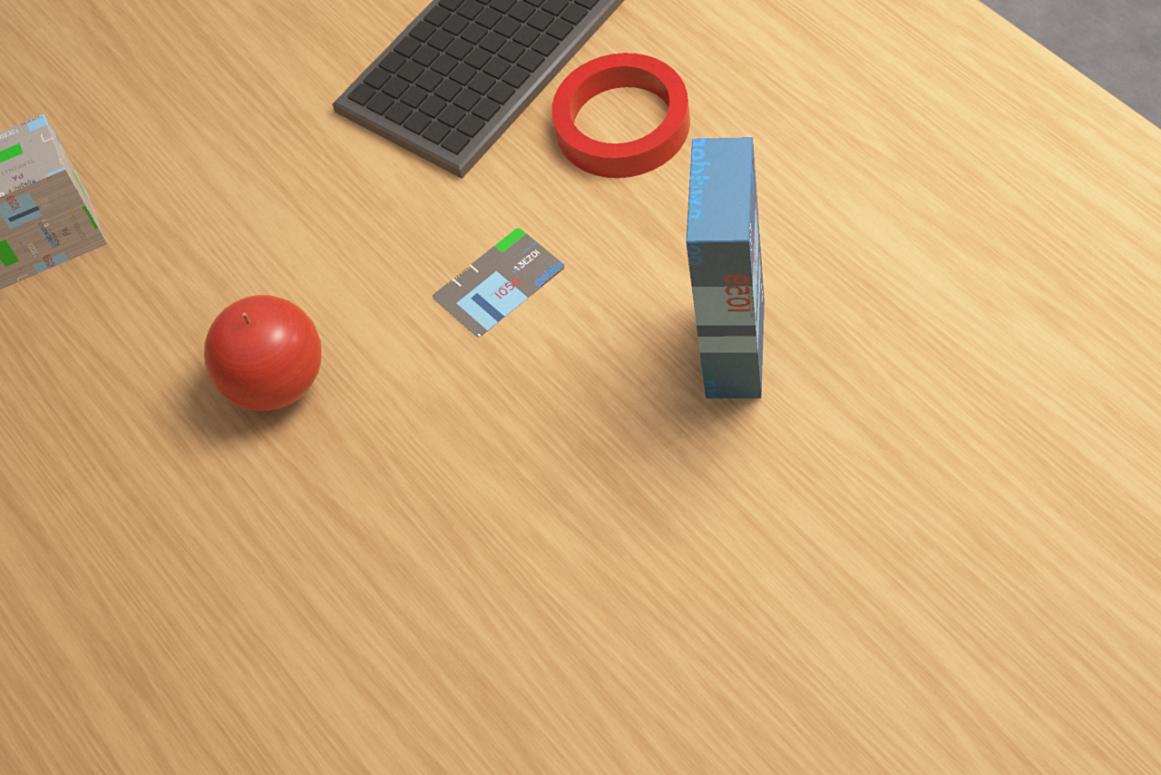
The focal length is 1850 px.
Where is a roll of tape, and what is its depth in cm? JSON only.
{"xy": [631, 152], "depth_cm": 136.9}
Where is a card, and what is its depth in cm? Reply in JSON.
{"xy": [498, 281], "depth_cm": 134.9}
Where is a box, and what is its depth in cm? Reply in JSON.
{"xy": [726, 266], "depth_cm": 114.2}
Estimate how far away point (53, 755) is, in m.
1.19
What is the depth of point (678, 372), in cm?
128.9
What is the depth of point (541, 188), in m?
1.39
